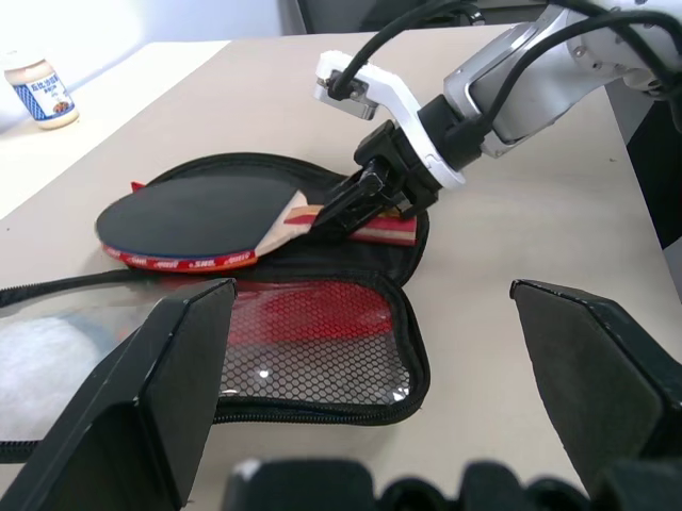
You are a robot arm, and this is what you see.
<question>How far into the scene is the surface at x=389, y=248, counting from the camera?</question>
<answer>From the lens, the surface at x=389, y=248 is about 302 millimeters away.</answer>
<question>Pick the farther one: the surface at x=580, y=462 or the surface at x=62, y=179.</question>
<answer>When the surface at x=580, y=462 and the surface at x=62, y=179 are compared by camera distance, the farther is the surface at x=62, y=179.</answer>
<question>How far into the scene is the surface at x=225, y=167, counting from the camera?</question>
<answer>The range from the camera to the surface at x=225, y=167 is 414 millimeters.</answer>
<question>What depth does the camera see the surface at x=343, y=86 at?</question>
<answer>From where the picture was taken, the surface at x=343, y=86 is about 233 millimeters away.</answer>
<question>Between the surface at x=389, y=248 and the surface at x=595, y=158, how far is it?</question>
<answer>Between the surface at x=595, y=158 and the surface at x=389, y=248, the distance is 210 millimeters.</answer>
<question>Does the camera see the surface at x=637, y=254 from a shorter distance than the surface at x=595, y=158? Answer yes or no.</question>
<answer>yes</answer>
